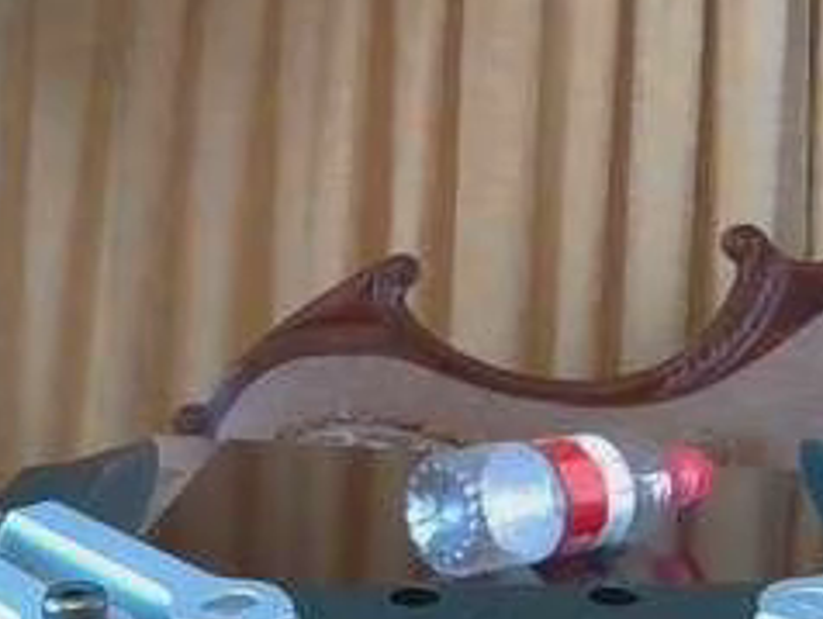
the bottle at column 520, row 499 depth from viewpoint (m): 0.691
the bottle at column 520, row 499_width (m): 0.059
